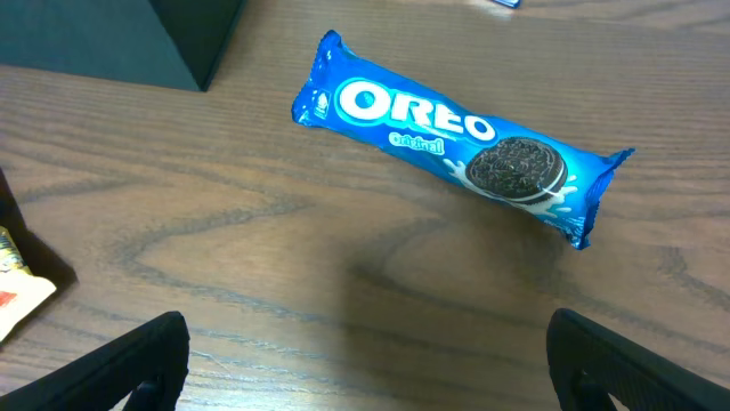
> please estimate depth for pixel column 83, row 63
Measured from the camera, pixel column 83, row 63 is 24.6 cm away.
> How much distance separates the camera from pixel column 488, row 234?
In camera coordinates, pixel column 488, row 234 has a depth of 21.4 cm.
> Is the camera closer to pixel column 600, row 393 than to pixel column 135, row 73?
Yep.
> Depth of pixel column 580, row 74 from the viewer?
Along the camera's viewing axis, pixel column 580, row 74 is 26.1 cm out.
